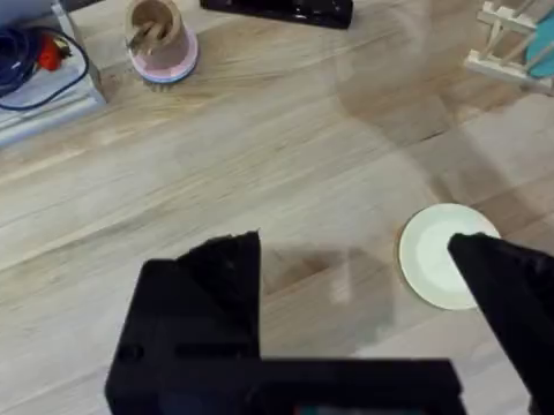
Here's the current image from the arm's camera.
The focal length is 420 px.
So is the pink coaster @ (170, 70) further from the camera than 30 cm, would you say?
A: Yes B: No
A
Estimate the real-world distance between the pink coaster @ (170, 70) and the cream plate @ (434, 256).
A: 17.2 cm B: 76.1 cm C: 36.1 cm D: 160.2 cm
C
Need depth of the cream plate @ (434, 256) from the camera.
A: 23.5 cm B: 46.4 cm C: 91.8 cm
B
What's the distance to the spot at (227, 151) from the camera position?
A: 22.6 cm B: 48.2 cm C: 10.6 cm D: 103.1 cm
B
